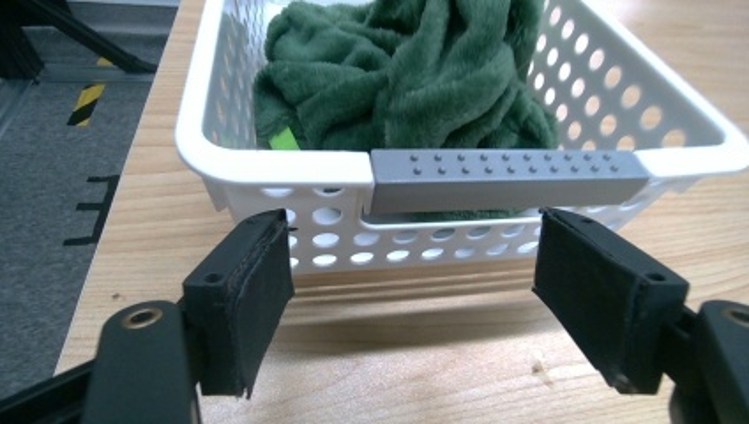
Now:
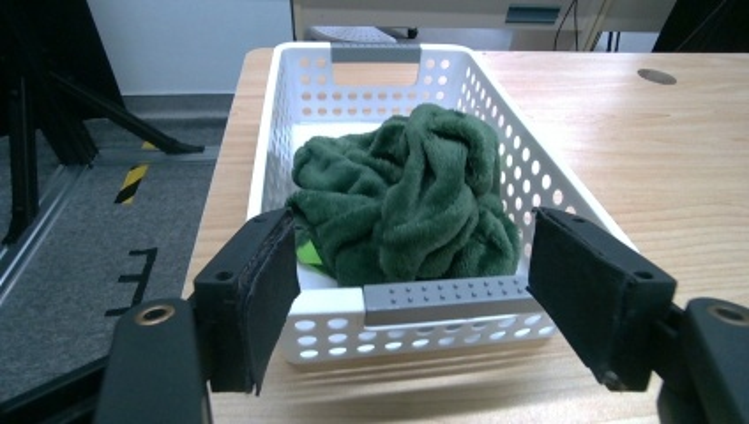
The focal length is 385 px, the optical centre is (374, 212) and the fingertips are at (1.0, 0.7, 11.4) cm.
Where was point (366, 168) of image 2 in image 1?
[363, 39]
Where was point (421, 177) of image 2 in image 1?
[445, 29]
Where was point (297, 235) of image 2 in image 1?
[272, 123]
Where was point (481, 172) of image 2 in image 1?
[527, 24]
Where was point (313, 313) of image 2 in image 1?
[297, 183]
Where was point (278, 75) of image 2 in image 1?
out of view
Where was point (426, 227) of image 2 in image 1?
[454, 88]
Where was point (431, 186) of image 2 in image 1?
[461, 37]
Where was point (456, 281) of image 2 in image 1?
[503, 152]
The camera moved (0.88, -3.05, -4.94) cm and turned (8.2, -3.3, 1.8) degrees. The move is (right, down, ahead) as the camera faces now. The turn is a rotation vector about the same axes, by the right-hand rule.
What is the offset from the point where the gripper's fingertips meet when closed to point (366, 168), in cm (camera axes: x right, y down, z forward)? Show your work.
Same point in image 1: (363, 39)
Lens distortion: small
Corrected for the turn = (363, 39) rotated by (-8.2, 3.3, -1.8) degrees = (381, 102)
Disparity in y = 102 − 168 = -66 px
Pixels from centre = 102 − 212 = -110 px
Depth = (focal length × move down − pixels from centre × move ahead) / disparity = (385 × (-3.05) − (-110) × (-4.94)) / (-66) = (-1174.25 − 543.4) / (-66) = -1717.65 / (-66) = 26.0 cm
Right of the camera = (x − centre x) × depth / focal length = (366 − 374) × 26.0 / 385 = -0.5 cm
Down from the camera = (y − centre y) × depth / focal length = (168 − 212) × 26.0 / 385 = -3.0 cm
From the fingertips = (right, down, depth) − fingertips = (-0.5, -3.0, 26.0) − (1.0, 0.7, 11.4) = (-1.5, -3.7, 14.6) cm
If I closed now, would that point be between the fingertips? no
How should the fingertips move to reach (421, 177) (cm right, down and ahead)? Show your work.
Same point in image 1: (445, 29)
Lens distortion: small
Corrected for the turn = (445, 29) rotated by (-8.2, 3.3, -1.8) degrees = (459, 89)
Disparity in y = 89 − 177 = -88 px
Pixels from centre = 89 − 212 = -123 px
Depth = (focal length × move down − pixels from centre × move ahead) / disparity = (385 × (-3.05) − (-123) × (-4.94)) / (-88) = (-1174.25 − 607.62) / (-88) = -1781.87 / (-88) = 20.2 cm
Right of the camera = (x − centre x) × depth / focal length = (421 − 374) × 20.2 / 385 = 2.5 cm
Down from the camera = (y − centre y) × depth / focal length = (177 − 212) × 20.2 / 385 = -1.8 cm
From the fingertips = (right, down, depth) − fingertips = (2.5, -1.8, 20.2) − (1.0, 0.7, 11.4) = (1.5, -2.5, 8.8) cm
If I closed now, would that point be between the fingertips? no
